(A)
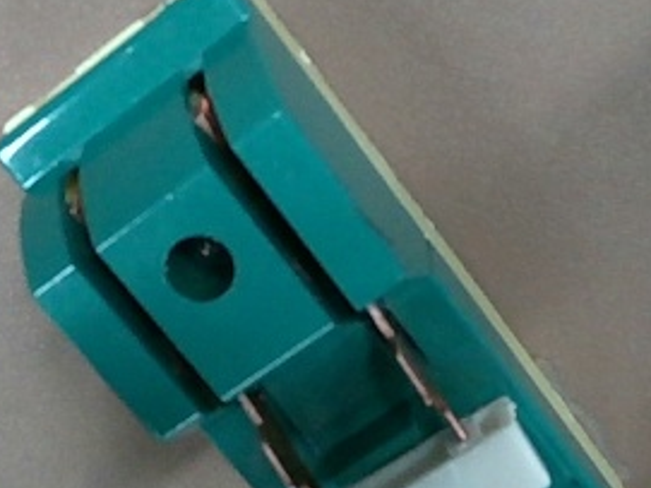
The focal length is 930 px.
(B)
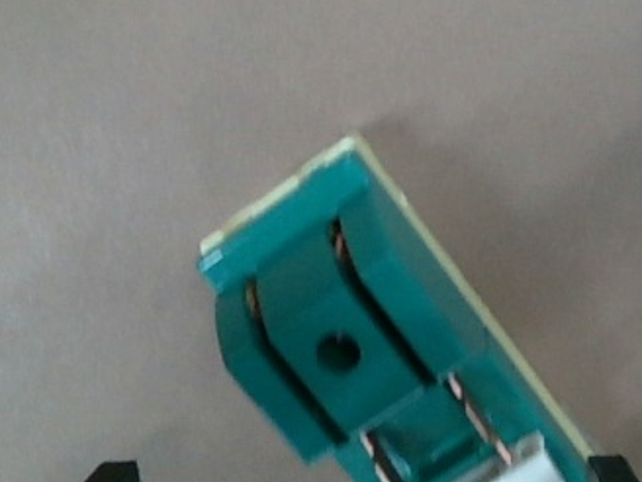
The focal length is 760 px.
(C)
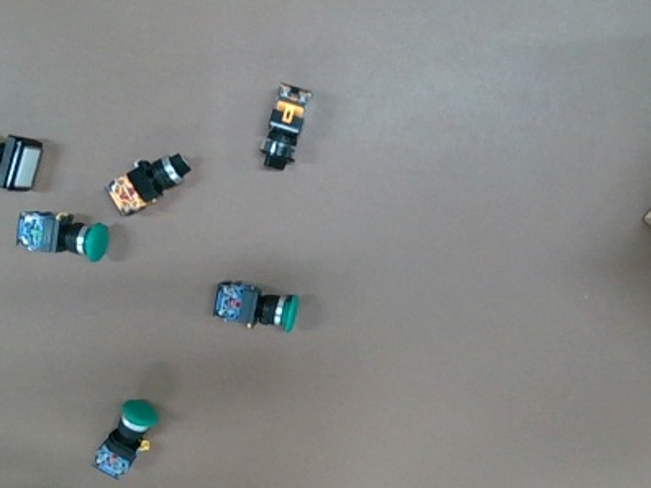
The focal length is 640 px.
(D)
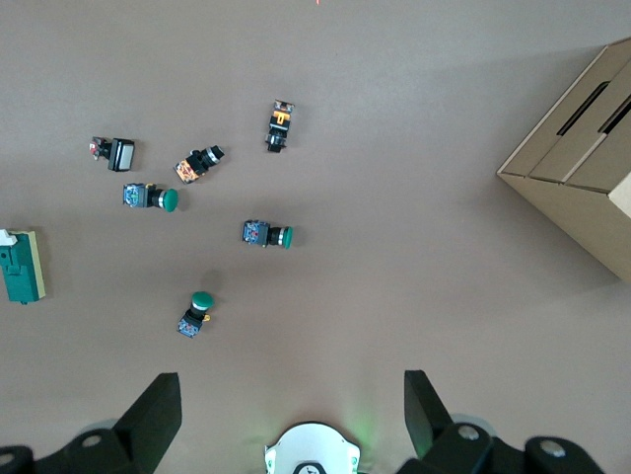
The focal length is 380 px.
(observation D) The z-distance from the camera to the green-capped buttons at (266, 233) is 0.622 metres.
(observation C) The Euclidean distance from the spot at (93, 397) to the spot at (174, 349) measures 0.102 metres.
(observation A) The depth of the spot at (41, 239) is 0.123 metres.
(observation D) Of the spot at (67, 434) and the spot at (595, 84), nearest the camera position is the spot at (595, 84).
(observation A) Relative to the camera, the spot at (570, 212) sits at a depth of 0.162 metres.
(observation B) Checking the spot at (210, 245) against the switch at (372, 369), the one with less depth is the switch at (372, 369).
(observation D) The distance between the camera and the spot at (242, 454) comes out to 0.768 metres.
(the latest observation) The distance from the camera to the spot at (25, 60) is 0.581 metres.
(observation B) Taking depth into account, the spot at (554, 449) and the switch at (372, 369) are 0.052 metres apart.
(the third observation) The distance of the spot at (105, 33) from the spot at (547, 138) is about 0.429 metres.
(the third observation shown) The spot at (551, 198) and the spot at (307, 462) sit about 0.367 metres from each other.
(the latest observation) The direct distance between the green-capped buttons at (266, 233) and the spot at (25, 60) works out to 0.454 metres.
